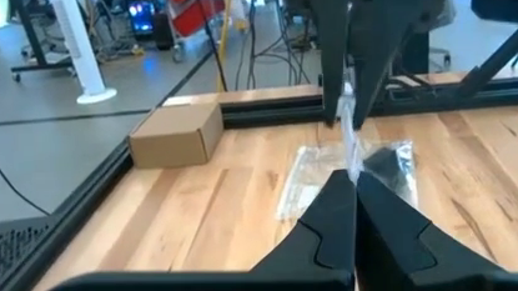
<question>With the gripper opened to 30 cm, will the cardboard box @ column 172, row 139 fit between the fingers?
(1) No (2) Yes</question>
<answer>(2)</answer>
